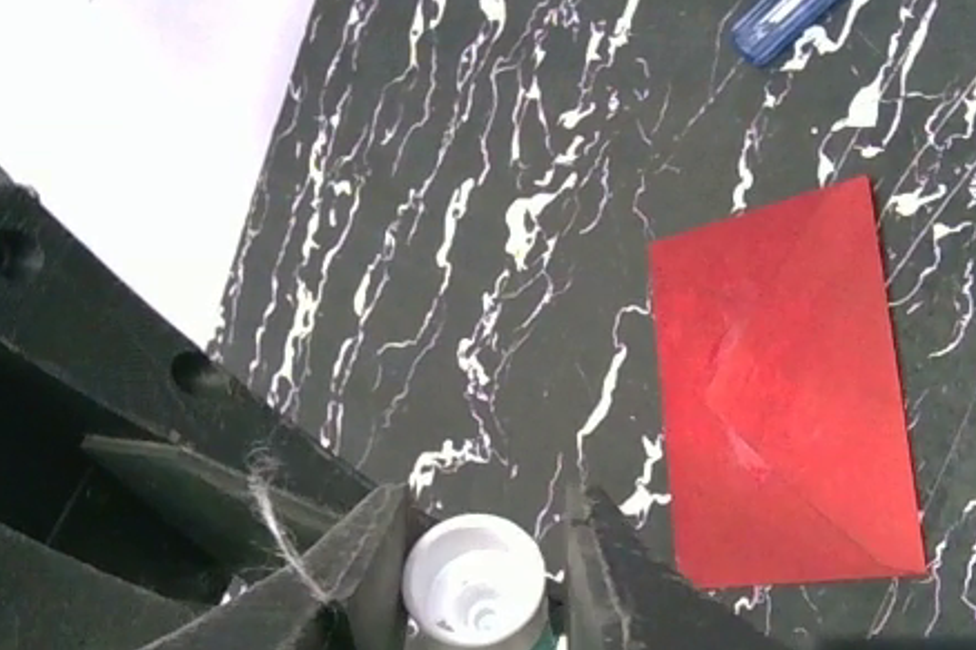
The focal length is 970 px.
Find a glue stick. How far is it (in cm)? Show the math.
Pixel: (475, 566)
Edge pixels: (424, 636), (546, 620)
Span in pixels = √((546 − 424)² + (636 − 620)²) = 123 px
True span ≈ 1.7 cm
Depth = focal length × true span ÷ span in pixels = 970 × 1.7 ÷ 123 = 13.4 cm
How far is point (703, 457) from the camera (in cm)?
43.6
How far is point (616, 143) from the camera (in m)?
0.491
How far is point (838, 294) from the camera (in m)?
0.404
